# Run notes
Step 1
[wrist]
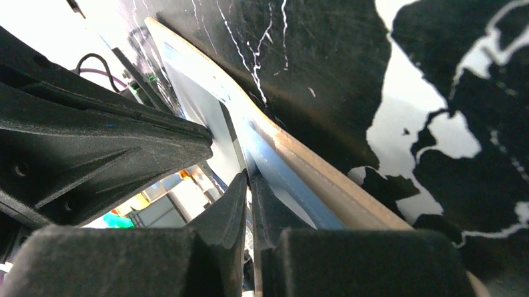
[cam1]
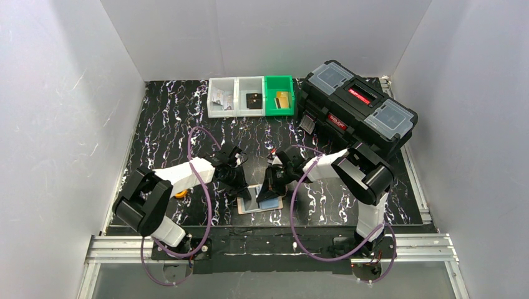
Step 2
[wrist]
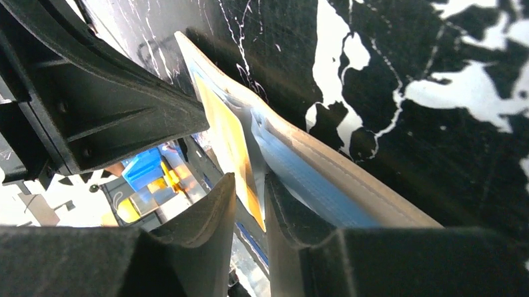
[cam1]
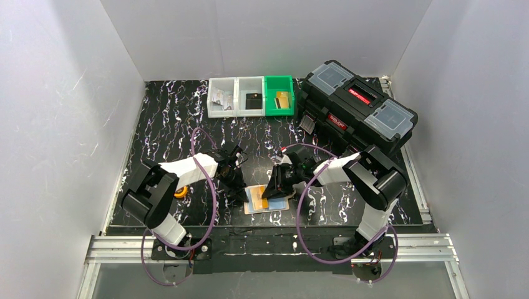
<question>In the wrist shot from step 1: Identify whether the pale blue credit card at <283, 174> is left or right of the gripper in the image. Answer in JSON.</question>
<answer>{"result": "right"}</answer>
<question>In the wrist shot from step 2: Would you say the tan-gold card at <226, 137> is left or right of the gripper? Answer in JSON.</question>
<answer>{"result": "left"}</answer>
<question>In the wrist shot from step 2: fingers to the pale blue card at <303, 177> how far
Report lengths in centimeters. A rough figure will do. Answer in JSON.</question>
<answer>{"result_cm": 5}</answer>
